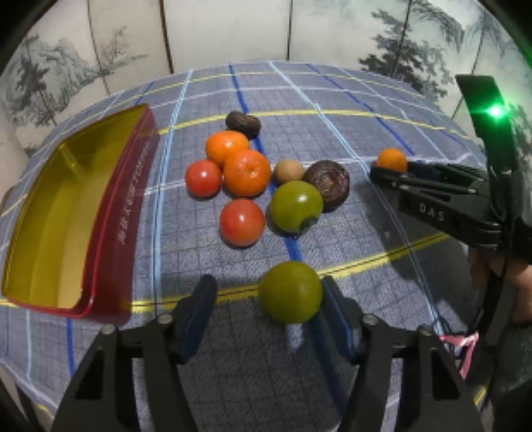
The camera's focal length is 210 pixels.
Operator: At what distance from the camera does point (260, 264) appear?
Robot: roughly 138 mm
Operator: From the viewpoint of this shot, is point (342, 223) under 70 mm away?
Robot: no
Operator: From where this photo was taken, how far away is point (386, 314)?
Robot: roughly 119 mm
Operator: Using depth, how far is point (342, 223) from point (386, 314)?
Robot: roughly 81 mm
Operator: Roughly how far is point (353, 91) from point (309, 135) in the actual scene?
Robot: roughly 238 mm
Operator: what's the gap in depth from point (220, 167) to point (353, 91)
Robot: roughly 159 mm
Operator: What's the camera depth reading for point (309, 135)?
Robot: roughly 221 mm
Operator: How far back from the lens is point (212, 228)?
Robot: roughly 153 mm
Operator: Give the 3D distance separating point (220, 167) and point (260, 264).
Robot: roughly 89 mm
